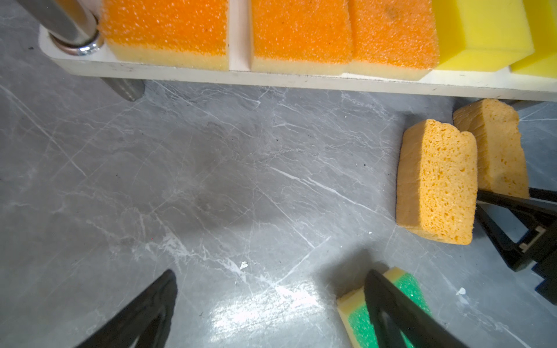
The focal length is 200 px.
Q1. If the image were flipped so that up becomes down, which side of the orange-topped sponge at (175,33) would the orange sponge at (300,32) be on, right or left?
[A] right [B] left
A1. [A]

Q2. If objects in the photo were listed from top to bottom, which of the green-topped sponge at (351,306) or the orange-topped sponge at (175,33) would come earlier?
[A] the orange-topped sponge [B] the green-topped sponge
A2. [A]

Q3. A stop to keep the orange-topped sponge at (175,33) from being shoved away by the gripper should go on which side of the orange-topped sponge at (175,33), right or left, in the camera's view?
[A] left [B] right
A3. [A]

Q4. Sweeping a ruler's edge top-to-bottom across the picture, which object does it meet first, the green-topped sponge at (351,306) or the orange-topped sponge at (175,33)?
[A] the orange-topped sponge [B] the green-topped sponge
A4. [A]

